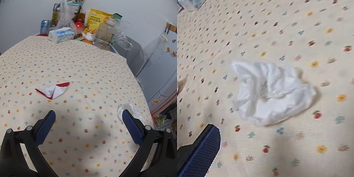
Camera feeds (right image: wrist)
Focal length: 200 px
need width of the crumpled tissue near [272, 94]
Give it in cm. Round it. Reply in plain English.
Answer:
About 6 cm.
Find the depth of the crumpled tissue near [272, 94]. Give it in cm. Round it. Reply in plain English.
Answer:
Roughly 18 cm from the viewpoint.
